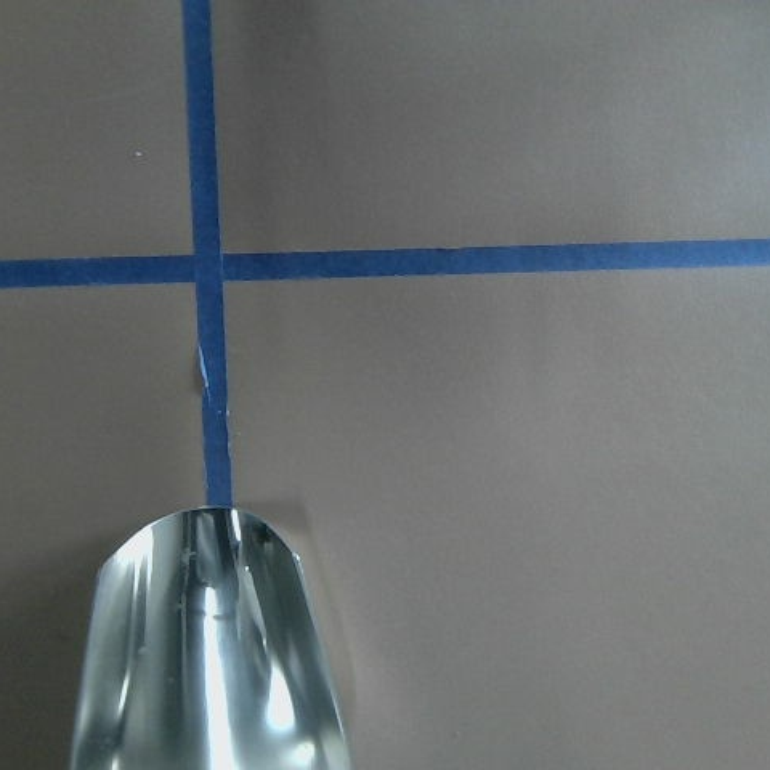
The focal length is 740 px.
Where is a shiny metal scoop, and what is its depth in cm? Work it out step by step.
Location: (206, 672)
Opposite edges: (89, 639), (318, 639)
Span in pixels = 318 - 89 = 229 px
Physical span ≈ 8.1 cm
Depth = focal length × physical span / span in pixels = 740 × 8.1 / 229 = 26.2 cm
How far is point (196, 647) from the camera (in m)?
0.266
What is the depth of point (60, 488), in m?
0.280
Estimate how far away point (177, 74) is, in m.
0.268
